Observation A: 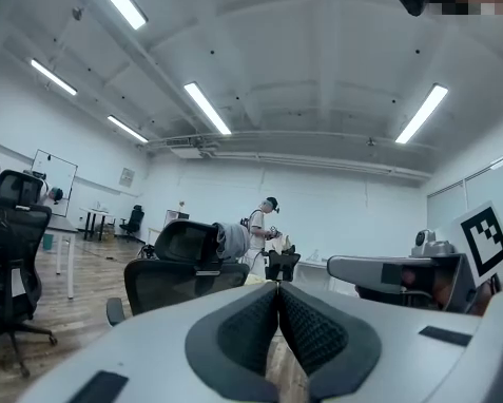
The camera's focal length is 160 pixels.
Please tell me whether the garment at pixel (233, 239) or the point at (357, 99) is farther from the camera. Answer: the point at (357, 99)
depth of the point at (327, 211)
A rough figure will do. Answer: 11 ft
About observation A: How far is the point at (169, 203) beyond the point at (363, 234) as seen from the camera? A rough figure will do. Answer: 6 ft
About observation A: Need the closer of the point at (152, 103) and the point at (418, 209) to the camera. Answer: the point at (418, 209)
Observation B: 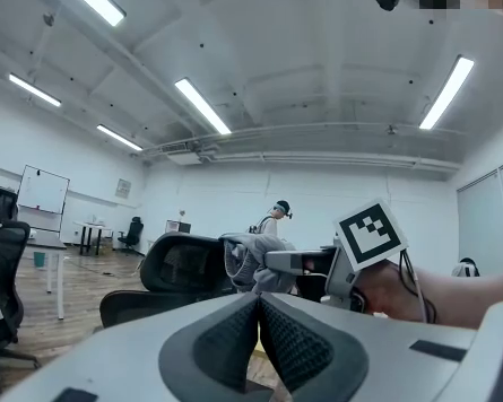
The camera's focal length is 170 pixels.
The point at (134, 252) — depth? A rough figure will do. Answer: 17 ft
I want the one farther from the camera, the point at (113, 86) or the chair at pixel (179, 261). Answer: the point at (113, 86)
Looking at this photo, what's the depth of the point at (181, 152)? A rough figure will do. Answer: 14 ft
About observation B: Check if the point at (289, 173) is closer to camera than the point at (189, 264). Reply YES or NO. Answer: NO
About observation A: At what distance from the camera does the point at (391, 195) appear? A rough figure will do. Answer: 10 ft
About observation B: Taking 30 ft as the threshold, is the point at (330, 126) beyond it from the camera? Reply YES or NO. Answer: NO
